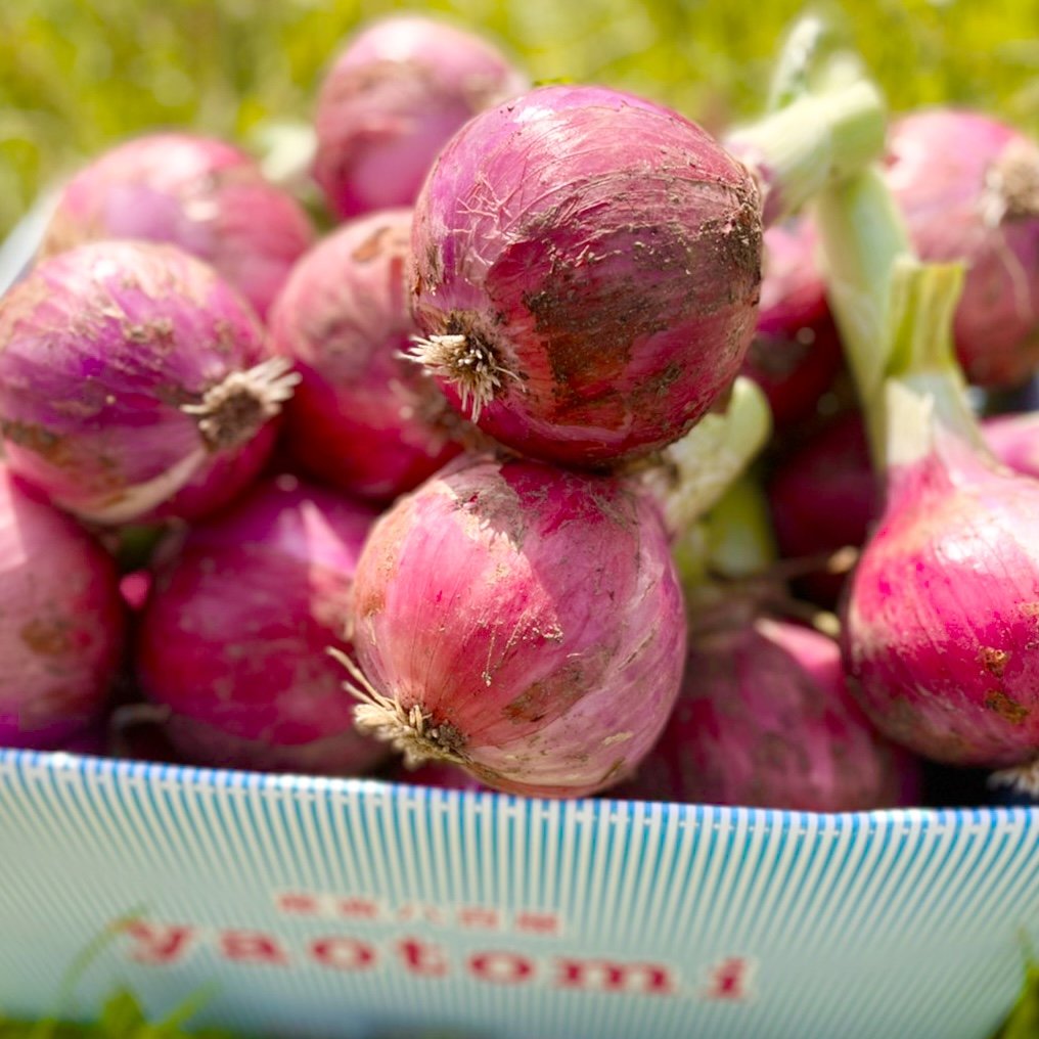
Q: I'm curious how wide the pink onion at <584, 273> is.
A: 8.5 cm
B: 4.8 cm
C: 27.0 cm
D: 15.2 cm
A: A: 8.5 cm
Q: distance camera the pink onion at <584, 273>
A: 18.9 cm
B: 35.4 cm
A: B: 35.4 cm
